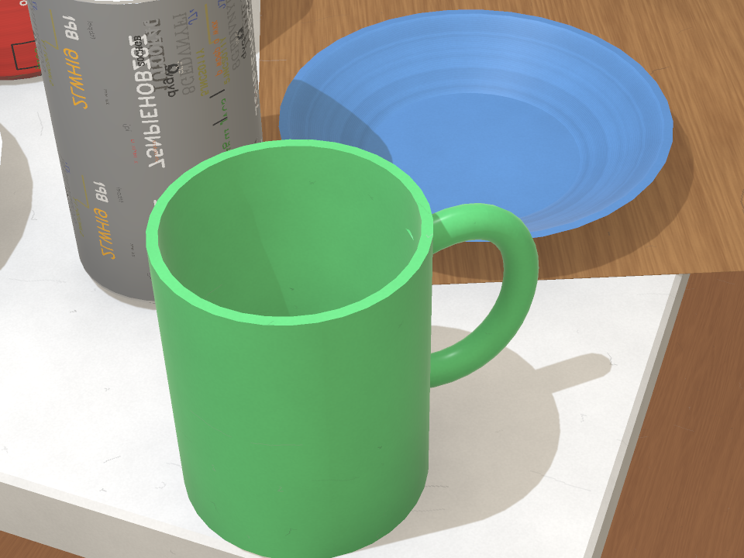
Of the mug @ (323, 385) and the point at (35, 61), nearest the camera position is the mug @ (323, 385).
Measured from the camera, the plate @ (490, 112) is 21 inches away.
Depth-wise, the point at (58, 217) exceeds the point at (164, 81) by 4 inches.
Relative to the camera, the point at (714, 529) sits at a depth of 55 inches.
